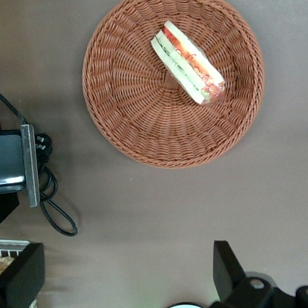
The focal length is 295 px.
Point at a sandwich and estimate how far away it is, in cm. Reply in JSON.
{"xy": [187, 62], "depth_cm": 42.3}
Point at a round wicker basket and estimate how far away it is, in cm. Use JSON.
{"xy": [123, 134], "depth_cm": 52.2}
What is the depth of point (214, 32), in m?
0.486
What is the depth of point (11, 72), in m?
0.532
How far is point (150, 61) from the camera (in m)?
0.495
